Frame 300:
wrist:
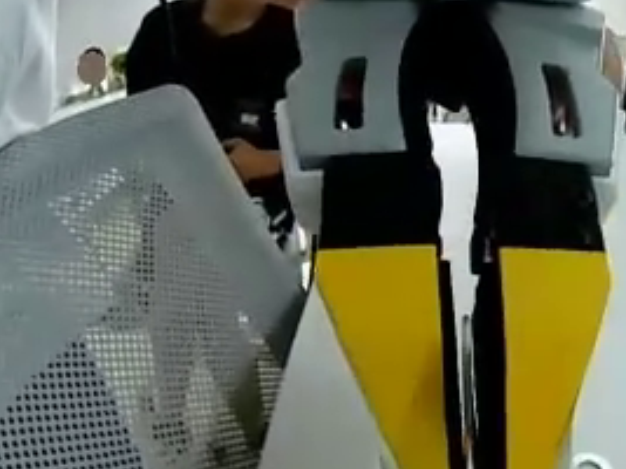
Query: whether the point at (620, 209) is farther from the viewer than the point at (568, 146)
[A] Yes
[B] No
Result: A
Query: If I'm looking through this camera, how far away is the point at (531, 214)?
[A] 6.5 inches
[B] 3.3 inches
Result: B
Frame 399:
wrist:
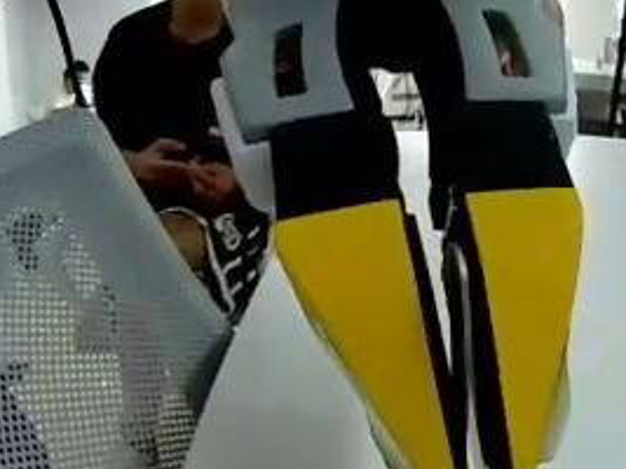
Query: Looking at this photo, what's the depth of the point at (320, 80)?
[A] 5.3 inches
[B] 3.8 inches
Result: B
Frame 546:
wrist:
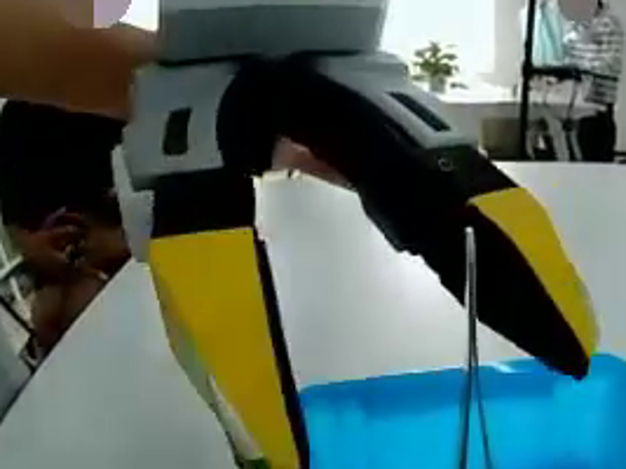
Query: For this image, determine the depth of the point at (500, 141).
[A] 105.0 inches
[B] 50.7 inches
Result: A
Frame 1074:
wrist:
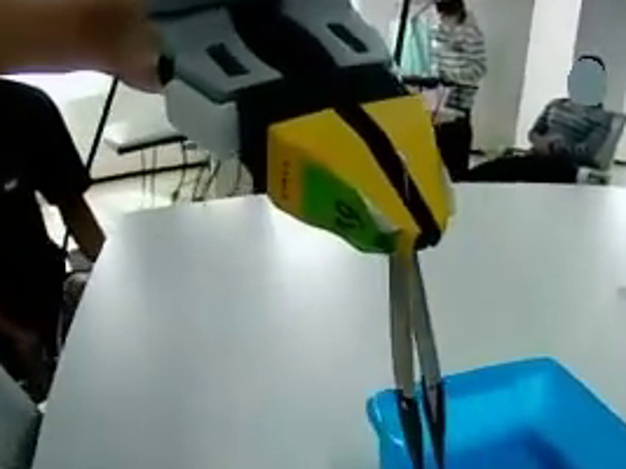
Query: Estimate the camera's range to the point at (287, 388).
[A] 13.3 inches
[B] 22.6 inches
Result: A
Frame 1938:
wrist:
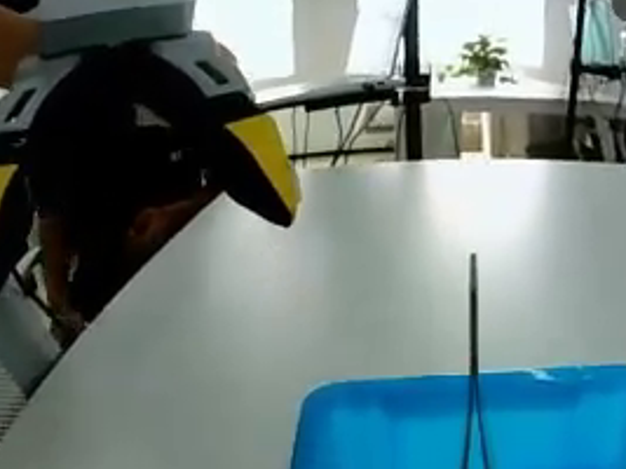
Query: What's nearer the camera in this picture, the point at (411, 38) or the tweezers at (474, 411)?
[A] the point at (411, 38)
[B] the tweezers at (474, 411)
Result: B
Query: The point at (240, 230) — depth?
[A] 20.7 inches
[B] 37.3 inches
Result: A
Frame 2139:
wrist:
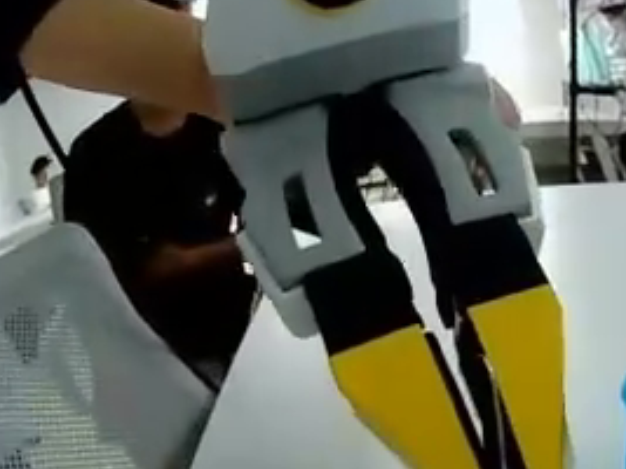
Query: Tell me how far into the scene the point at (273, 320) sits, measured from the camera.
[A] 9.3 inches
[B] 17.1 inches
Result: B
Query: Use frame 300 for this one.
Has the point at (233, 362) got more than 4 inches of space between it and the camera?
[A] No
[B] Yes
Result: B
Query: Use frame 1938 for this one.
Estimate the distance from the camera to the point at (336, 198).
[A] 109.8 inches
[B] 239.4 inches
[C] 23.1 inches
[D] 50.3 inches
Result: C
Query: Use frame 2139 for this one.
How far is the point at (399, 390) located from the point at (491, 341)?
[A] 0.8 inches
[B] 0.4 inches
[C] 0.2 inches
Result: A
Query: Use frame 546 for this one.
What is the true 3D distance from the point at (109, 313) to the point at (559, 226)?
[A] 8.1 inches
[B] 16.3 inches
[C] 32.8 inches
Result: B
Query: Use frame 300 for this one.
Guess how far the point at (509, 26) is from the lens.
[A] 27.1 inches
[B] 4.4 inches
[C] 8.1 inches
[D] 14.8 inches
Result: B
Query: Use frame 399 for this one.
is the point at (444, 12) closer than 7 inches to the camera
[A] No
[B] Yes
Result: B
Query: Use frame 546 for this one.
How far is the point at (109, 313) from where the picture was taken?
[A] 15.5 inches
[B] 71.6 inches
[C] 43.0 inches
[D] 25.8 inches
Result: A
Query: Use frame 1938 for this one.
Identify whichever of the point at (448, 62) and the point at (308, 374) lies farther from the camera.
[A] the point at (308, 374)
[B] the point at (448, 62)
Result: B
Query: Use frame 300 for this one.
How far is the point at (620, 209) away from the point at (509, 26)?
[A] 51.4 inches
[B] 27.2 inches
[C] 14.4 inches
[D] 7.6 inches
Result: C
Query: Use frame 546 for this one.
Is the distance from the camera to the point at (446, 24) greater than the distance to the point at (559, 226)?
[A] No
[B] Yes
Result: B
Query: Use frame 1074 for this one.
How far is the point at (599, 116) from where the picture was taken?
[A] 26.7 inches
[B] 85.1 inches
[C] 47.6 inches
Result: B
